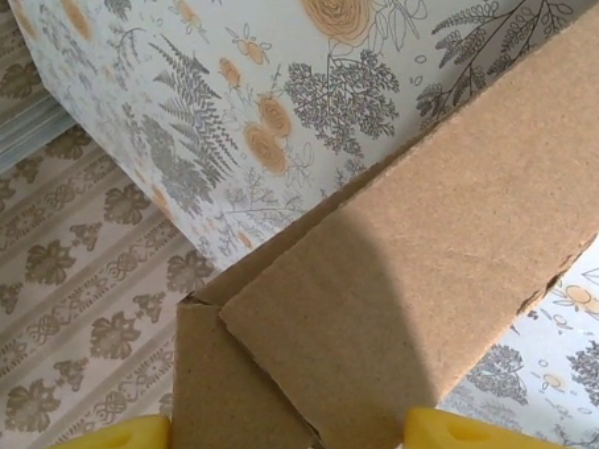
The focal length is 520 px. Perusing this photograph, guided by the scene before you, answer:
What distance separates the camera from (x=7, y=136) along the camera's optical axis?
738 millimetres

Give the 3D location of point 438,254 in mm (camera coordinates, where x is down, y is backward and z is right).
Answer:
(6, -105, 28)

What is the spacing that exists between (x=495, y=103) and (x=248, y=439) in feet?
0.292

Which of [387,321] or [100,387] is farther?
[100,387]

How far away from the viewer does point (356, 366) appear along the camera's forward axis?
9.4 centimetres

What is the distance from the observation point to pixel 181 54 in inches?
13.80

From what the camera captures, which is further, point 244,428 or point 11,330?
point 11,330

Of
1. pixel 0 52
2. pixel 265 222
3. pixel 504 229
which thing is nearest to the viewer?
pixel 504 229

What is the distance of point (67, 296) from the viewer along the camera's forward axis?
2.318 ft

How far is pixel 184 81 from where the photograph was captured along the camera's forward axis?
37.4 cm

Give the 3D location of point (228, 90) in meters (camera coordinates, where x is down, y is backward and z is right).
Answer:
(-0.086, -0.334, -0.046)

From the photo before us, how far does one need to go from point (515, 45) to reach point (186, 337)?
14.7 centimetres

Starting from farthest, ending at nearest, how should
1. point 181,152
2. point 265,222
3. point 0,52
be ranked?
point 0,52
point 181,152
point 265,222

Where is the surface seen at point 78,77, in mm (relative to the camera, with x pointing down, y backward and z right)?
(-163, -566, -245)

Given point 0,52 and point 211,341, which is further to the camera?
point 0,52

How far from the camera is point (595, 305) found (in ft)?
0.731

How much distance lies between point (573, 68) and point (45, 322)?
0.718 m

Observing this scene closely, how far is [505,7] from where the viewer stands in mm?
167

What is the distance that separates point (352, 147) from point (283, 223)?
15.0 centimetres

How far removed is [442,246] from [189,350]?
0.055m

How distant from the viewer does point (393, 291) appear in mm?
100

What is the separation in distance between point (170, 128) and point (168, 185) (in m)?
0.135

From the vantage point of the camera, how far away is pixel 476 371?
33.8 cm
